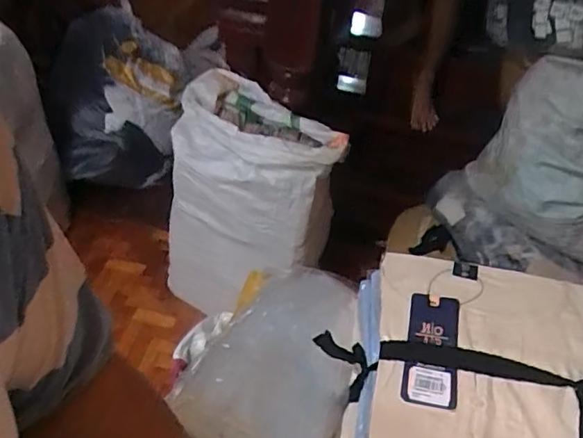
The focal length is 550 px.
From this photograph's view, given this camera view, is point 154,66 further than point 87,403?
Yes

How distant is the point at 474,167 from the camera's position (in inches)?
60.03

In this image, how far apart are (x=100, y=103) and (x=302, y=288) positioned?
1.380 m

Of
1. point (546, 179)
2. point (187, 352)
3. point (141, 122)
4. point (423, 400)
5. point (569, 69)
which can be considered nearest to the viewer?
point (423, 400)

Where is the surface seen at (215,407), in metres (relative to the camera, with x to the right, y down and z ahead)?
(-0.081, 0.199, 0.583)

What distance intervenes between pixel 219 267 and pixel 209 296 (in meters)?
0.142

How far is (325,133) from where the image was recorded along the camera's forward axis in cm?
133.5

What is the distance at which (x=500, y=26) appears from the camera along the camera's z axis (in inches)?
61.42

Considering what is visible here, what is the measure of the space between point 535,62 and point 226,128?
34.34 inches

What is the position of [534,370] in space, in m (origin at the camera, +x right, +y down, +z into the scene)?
(0.214, 0.133, 0.487)

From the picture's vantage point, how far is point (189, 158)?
131.9 cm

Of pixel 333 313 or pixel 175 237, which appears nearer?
pixel 333 313

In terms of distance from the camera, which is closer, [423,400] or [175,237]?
[423,400]

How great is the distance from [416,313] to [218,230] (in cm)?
96.9

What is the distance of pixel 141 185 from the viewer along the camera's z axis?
2115 mm

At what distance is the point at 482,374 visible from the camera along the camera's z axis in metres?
0.477

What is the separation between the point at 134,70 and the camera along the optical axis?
1.876 meters

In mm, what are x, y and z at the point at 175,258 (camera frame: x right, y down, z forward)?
(-352, 121, 1675)

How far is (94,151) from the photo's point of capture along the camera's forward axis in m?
1.842

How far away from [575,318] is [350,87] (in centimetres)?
161.6

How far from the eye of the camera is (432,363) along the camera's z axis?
0.490m

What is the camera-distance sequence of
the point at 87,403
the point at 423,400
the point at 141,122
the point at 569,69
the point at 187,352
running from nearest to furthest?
the point at 87,403 < the point at 423,400 < the point at 187,352 < the point at 569,69 < the point at 141,122

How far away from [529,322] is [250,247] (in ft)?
3.100
